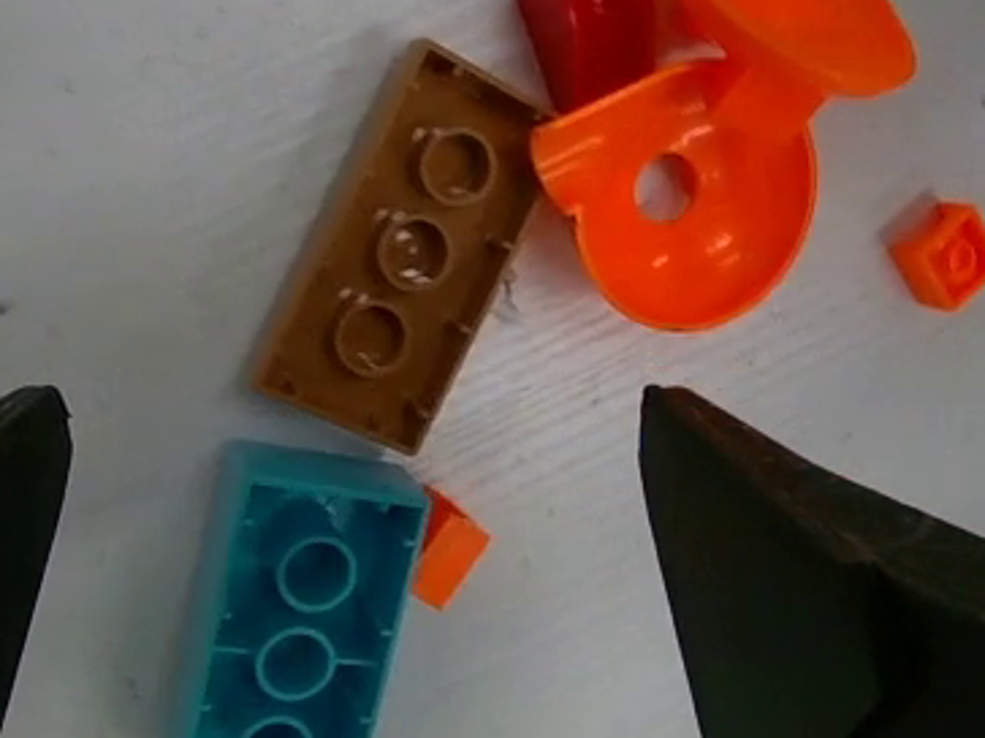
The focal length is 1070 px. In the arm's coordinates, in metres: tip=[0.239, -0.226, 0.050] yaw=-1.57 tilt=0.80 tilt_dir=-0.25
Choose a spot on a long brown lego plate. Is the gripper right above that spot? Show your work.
Long brown lego plate: at (408, 259)
Going straight down, the gripper lands at: (307, 368)
Offset right in the image ≈ 0.018 m
Offset up in the image ≈ 0.018 m
Image right, in the arm's axes = (cos(yaw), sin(yaw)) = (cos(-1.57), sin(-1.57)) = (0.001, -1.000)
Image up, in the arm's axes = (-sin(yaw), cos(yaw)) = (1.000, 0.001)
Move = offset right × image right + offset up × image up = 0.018 × (0.001, -1.000) + 0.018 × (1.000, 0.001) = (0.018, -0.018) m
New position = tip + move = (0.239, -0.226) + (0.018, -0.018) = (0.257, -0.244) m
Length of the move = √(0.018² + (-0.018)²) = 0.025 m
Lined up (within 0.02 m)? 0.025 ≥ 0.02, so no
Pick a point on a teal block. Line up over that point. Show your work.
Teal block: at (316, 535)
Going straight down, the gripper lands at: (307, 368)
Offset right in the image ≈ -0.001 m
Offset up in the image ≈ -0.025 m
Image right, in the arm's axes = (cos(yaw), sin(yaw)) = (cos(-1.57), sin(-1.57)) = (0.001, -1.000)
Image up, in the arm's axes = (-sin(yaw), cos(yaw)) = (1.000, 0.001)
Move = offset right × image right + offset up × image up = -0.001 × (0.001, -1.000) + (-0.025) × (1.000, 0.001) = (-0.025, 0.001) m
New position = tip + move = (0.239, -0.226) + (-0.025, 0.001) = (0.214, -0.225) m
Length of the move = √((-0.025)² + 0.001²) = 0.025 m
Lined up before the move (within 0.02 m)? 0.025 ≥ 0.02, so no
